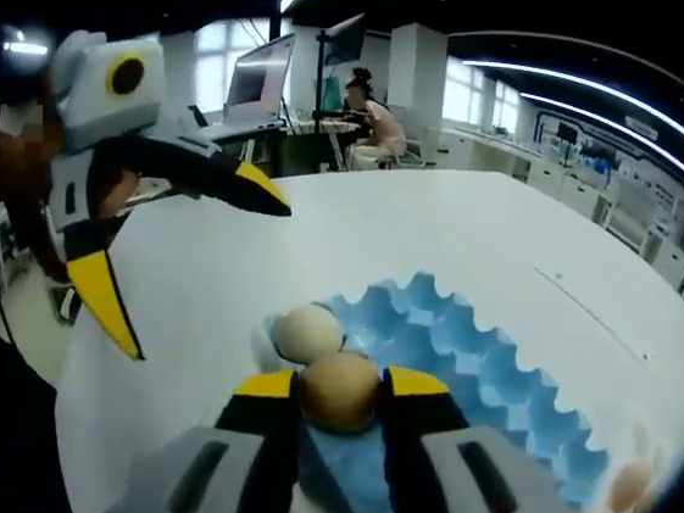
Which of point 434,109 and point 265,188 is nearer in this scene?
point 265,188

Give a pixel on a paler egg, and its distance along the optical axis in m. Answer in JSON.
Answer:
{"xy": [306, 333], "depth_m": 0.142}

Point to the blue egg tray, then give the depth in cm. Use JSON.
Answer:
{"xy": [485, 364], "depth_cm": 14.6}

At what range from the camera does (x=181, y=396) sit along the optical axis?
131 millimetres

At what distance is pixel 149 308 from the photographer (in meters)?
0.192

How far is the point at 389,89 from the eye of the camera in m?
3.677

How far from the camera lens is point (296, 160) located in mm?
1941

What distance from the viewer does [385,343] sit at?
16.4cm

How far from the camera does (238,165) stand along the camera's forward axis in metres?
0.154

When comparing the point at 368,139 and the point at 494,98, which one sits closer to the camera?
the point at 368,139

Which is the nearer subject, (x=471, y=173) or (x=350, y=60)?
(x=471, y=173)

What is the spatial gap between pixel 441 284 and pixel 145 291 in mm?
317

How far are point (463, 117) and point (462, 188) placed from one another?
5.428m

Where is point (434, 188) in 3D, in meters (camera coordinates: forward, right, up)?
(0.545, 0.212, 0.156)

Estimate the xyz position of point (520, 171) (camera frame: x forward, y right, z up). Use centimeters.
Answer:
(275.9, 245.0, 116.3)

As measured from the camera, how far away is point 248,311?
0.686 ft

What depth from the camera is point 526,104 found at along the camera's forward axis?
4.518 meters

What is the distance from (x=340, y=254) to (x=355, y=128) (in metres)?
2.064

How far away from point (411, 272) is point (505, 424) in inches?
7.61
